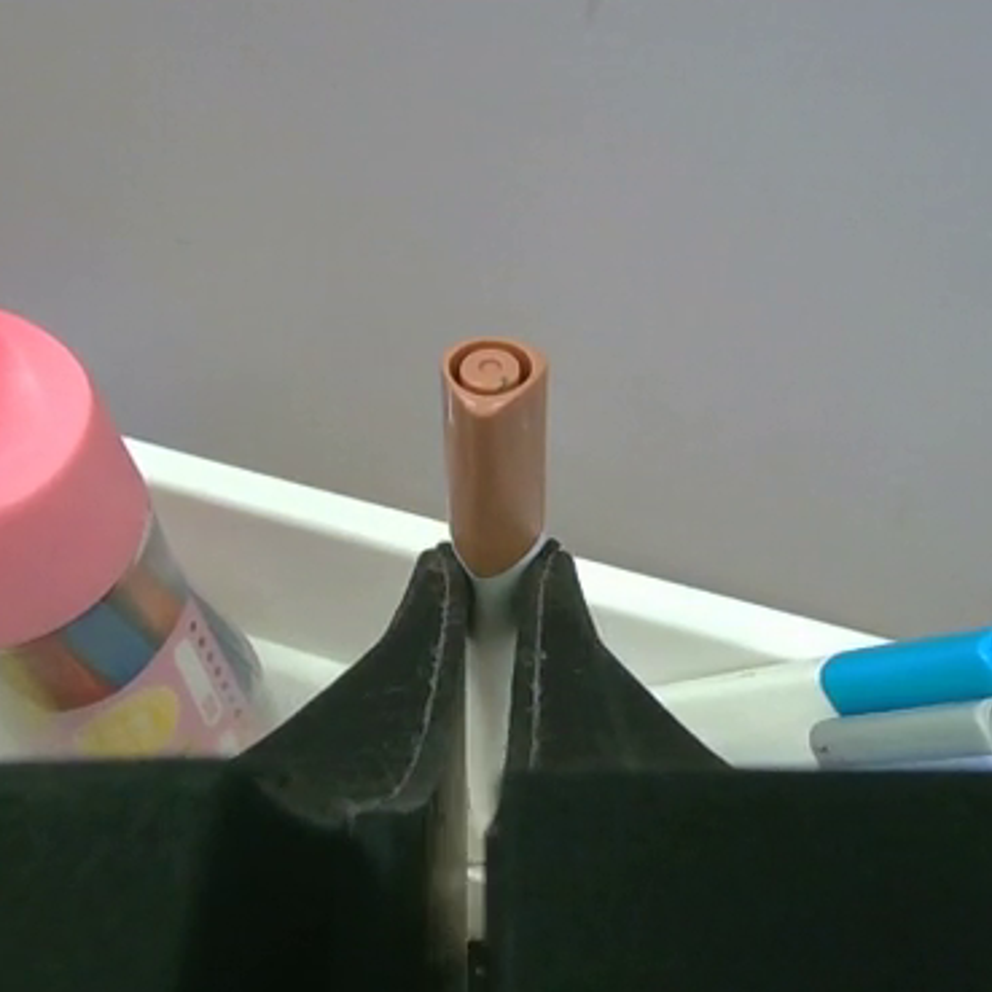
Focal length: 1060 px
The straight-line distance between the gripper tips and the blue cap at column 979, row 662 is 74 millimeters.
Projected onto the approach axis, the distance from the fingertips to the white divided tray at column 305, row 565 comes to 44 millimeters.
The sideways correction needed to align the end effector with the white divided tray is 45 millimeters to the left.
